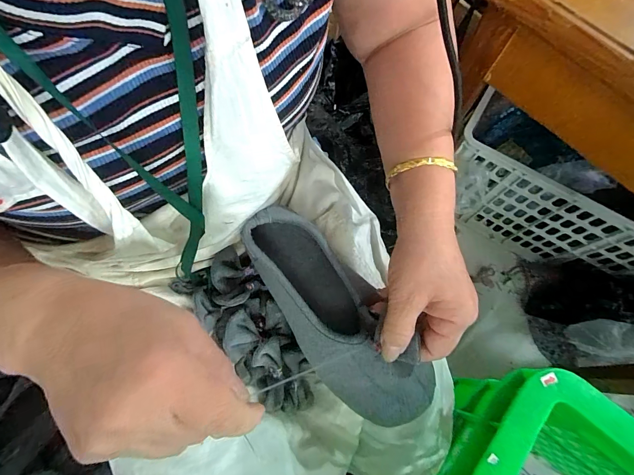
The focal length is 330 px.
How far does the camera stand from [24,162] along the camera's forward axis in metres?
0.16

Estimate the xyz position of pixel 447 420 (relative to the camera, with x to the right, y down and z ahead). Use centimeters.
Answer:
(12.6, 17.7, 32.0)

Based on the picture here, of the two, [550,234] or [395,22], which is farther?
[550,234]

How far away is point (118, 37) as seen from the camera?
16.1cm

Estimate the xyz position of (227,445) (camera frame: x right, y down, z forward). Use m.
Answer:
(-0.076, 0.177, 0.282)

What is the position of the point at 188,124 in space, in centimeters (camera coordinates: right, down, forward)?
(-7.7, -6.8, 20.0)

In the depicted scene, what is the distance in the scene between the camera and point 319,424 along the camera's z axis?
0.35 m

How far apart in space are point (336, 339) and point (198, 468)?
150mm

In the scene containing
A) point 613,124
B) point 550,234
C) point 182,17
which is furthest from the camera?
point 550,234

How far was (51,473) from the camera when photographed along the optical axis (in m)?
0.50

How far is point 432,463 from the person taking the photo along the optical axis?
11.96 inches

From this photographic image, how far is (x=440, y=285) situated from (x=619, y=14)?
1.116 feet

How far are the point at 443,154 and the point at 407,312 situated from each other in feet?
0.43

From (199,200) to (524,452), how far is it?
0.29m

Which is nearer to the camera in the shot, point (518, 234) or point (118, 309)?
point (118, 309)

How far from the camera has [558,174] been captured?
694mm

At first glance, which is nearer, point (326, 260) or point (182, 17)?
point (182, 17)

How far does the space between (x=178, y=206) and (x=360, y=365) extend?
19.6cm

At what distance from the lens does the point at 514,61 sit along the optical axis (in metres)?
0.40

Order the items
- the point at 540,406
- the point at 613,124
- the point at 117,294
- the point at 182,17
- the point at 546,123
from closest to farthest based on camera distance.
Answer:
the point at 182,17
the point at 117,294
the point at 540,406
the point at 613,124
the point at 546,123

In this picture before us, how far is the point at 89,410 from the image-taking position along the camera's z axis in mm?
153

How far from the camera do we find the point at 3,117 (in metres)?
0.15

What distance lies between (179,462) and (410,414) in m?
0.19
